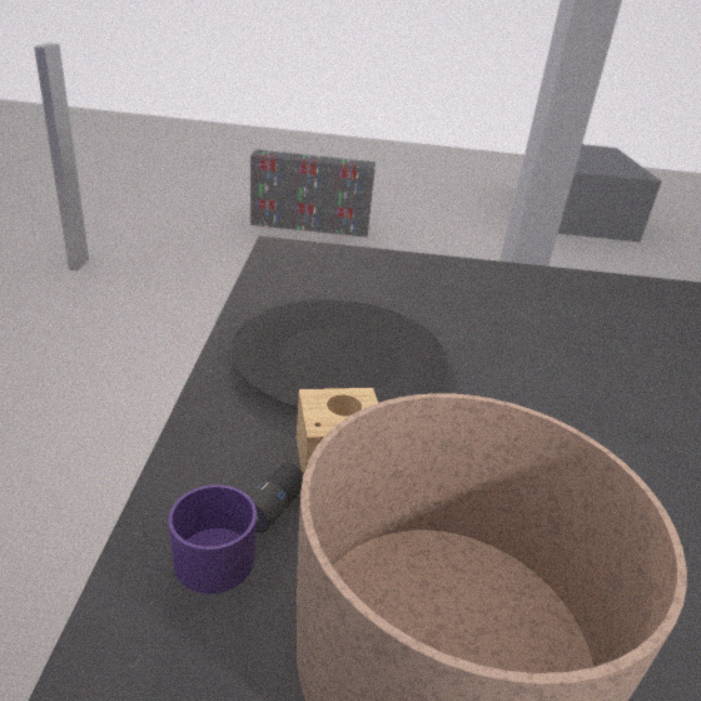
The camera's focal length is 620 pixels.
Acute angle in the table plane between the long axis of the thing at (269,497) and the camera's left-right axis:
62 degrees
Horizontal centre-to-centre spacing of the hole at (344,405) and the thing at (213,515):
14.2 centimetres
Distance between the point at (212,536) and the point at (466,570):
17.5 centimetres
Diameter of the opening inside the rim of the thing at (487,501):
17.9 centimetres
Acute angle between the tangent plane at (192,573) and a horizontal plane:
88 degrees
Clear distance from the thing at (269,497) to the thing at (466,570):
4.7 centimetres
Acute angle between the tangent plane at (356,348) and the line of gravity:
90 degrees
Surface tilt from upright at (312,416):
89 degrees
